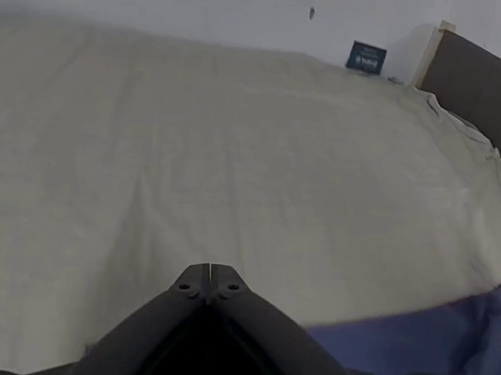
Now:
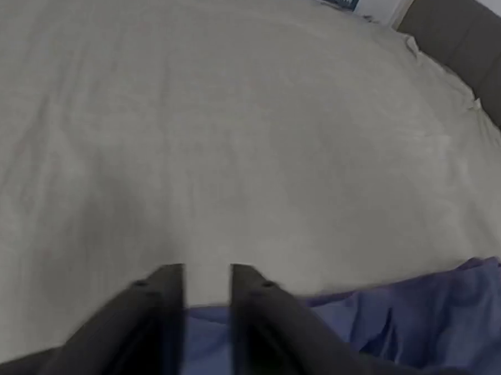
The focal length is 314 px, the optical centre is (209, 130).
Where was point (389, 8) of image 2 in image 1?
[411, 68]
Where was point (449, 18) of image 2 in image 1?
[466, 72]
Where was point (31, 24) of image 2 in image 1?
[109, 111]
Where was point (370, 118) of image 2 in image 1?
[396, 181]
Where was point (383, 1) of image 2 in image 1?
[405, 62]
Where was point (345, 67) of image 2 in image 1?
[373, 136]
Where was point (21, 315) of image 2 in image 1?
hidden
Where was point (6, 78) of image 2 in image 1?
[100, 162]
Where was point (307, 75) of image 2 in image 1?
[341, 148]
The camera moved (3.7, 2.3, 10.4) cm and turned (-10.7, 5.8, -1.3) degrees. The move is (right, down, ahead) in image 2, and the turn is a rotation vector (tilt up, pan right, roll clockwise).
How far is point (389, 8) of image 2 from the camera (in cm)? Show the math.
In image 1: (411, 68)
Lens distortion: too large to triangulate
Depth ≈ 115.7 cm
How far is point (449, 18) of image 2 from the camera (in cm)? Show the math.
In image 1: (466, 72)
Lens distortion: too large to triangulate
Depth ≈ 84.4 cm
